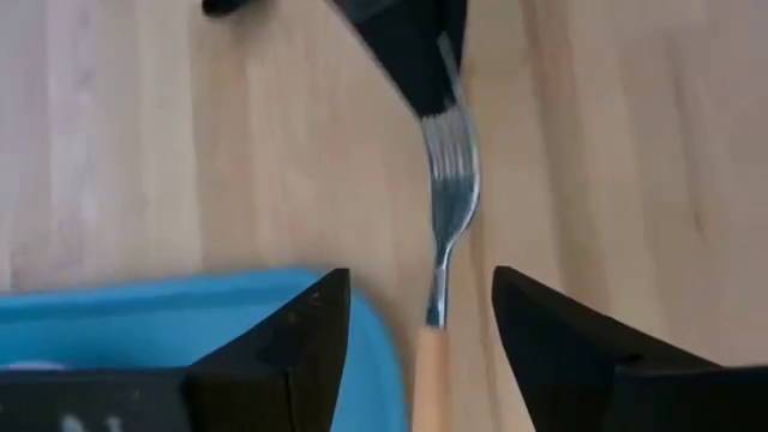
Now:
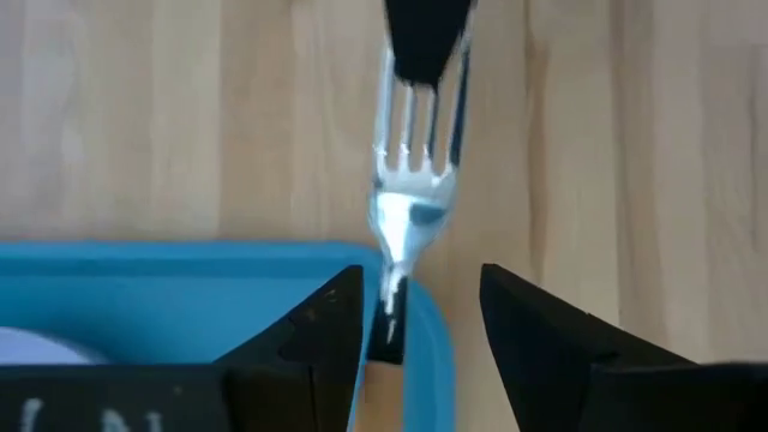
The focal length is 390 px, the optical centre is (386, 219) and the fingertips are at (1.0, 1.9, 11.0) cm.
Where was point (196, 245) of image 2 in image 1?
[181, 281]
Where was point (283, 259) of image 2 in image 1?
[253, 285]
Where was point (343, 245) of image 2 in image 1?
[303, 266]
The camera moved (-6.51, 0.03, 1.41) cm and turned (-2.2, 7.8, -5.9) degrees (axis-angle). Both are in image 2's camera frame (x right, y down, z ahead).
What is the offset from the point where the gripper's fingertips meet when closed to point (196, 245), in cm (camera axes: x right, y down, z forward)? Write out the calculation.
Same point in image 1: (181, 281)
Lens distortion: small
Corrected for the turn = (181, 281) rotated by (2.2, -7.8, 5.9) degrees = (104, 245)
Parallax in x = 104 − 196 = -92 px
Pixels from centre = 104 − 386 = -282 px
Depth = (focal length × move right − pixels from centre × move ahead) ÷ parallax = (390 × (-6.51) − (-282) × 1.41) ÷ (-92) = (-2538.9 − (-397.62)) ÷ (-92) = -2141.28 ÷ (-92) = 23.3 cm
Right of the camera ≈ -11.5 cm
Down from the camera ≈ 1.5 cm
From the fingertips = (right, down, depth) − fingertips = (-11.5, 1.5, 23.3) − (1.0, 1.9, 11.0) = (-12.5, -0.4, 12.3) cm
Would the fingertips close on that exact spot? no
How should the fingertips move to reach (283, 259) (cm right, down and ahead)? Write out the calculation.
Same point in image 1: (253, 285)
Lens distortion: small
Corrected for the turn = (253, 285) rotated by (2.2, -7.8, 5.9) degrees = (186, 256)
Parallax in x = 186 − 283 = -97 px
Pixels from centre = 186 − 386 = -200 px
Depth = (focal length × move right − pixels from centre × move ahead) ÷ parallax = (390 × (-6.51) − (-200) × 1.41) ÷ (-97) = (-2538.9 − (-282)) ÷ (-97) = -2256.9 ÷ (-97) = 23.3 cm
Right of the camera = (x − centre x) × depth ÷ focal length = (283 − 386) × 23.3 ÷ 390 = -6.2 cm
Down from the camera = (y − centre y) × depth ÷ focal length = (259 − 219) × 23.3 ÷ 390 = 2.4 cm
From the fingertips = (right, down, depth) − fingertips = (-6.2, 2.4, 23.3) − (1.0, 1.9, 11.0) = (-7.2, 0.5, 12.3) cm
Would the fingertips close on that exact spot? no
